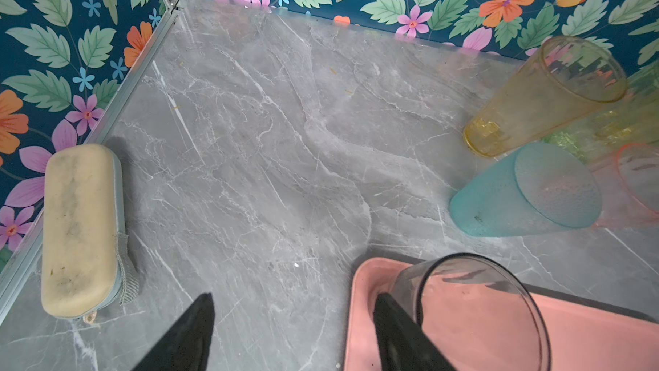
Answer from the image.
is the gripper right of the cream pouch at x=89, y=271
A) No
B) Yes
B
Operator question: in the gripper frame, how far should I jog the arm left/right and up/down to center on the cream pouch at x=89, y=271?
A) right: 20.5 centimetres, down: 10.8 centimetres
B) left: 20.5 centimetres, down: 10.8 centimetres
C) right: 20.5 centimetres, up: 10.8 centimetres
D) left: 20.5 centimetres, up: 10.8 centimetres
B
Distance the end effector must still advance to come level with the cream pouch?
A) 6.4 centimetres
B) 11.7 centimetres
B
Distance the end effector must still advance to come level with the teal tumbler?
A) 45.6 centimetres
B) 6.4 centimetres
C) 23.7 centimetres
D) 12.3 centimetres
D
